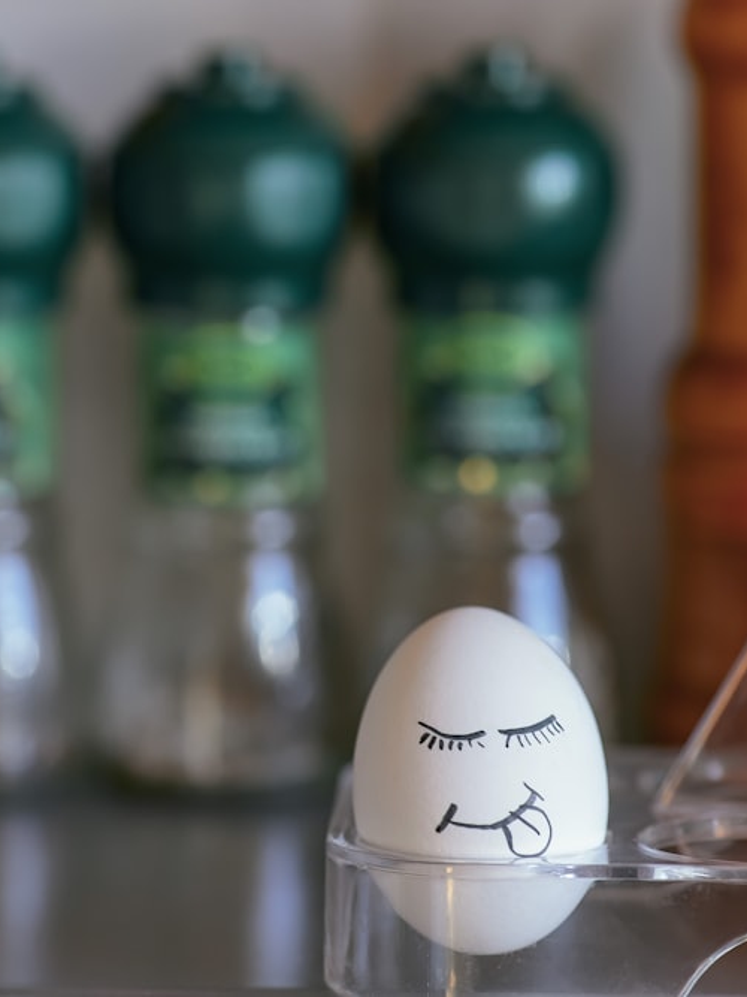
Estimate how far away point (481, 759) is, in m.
0.676
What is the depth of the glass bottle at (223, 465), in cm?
85.8
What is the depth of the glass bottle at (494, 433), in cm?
84.7
